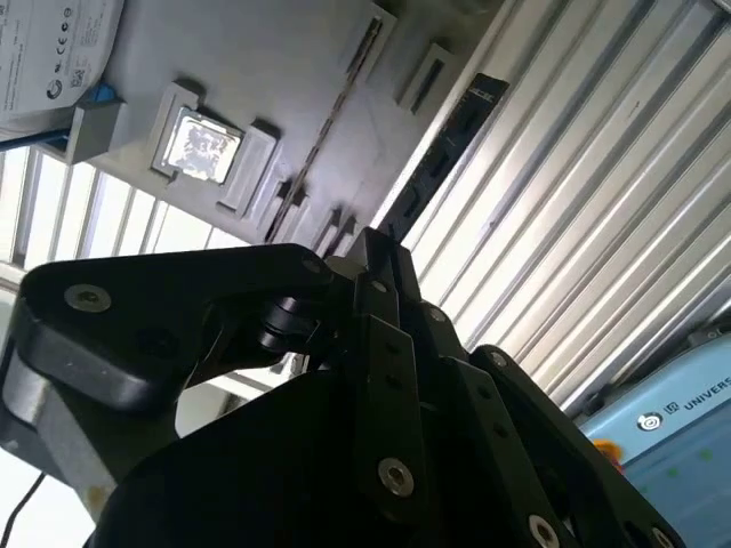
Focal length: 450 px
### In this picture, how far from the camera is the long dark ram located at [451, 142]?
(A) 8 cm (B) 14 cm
B

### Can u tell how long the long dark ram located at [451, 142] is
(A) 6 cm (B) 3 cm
A

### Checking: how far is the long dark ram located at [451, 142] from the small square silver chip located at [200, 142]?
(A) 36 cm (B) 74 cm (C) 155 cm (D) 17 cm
D

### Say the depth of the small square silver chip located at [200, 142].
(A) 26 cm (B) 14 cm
A

